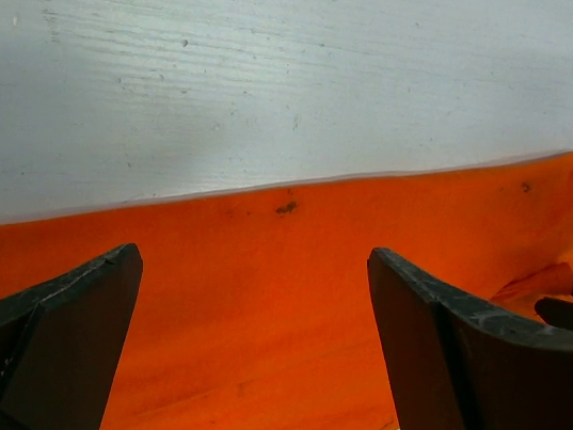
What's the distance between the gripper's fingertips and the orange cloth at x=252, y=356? about 12.2 centimeters
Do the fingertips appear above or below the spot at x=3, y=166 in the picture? below
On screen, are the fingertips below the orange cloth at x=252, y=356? no
